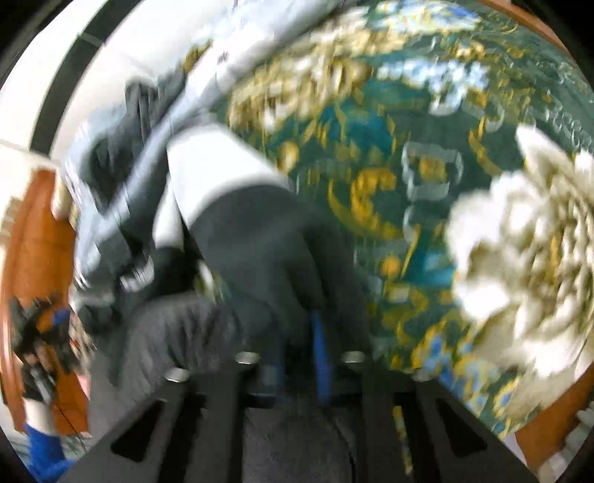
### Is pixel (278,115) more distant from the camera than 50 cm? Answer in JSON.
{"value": false}

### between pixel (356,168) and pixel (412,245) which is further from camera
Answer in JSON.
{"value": "pixel (356,168)"}

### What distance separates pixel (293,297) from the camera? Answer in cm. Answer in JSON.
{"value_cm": 12.1}

